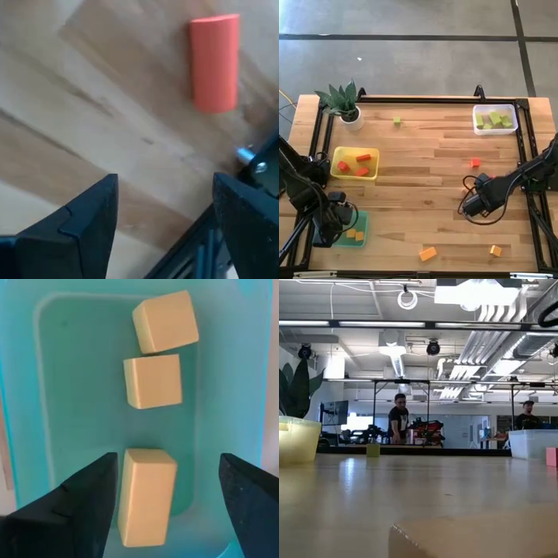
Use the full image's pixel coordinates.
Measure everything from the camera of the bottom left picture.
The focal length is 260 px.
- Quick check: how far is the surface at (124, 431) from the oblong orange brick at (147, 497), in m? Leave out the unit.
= 0.052
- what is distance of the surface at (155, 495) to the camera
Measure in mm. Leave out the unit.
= 164
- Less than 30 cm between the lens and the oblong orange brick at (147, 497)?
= Yes.
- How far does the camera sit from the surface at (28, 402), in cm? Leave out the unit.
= 17.4
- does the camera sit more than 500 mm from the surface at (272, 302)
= No.
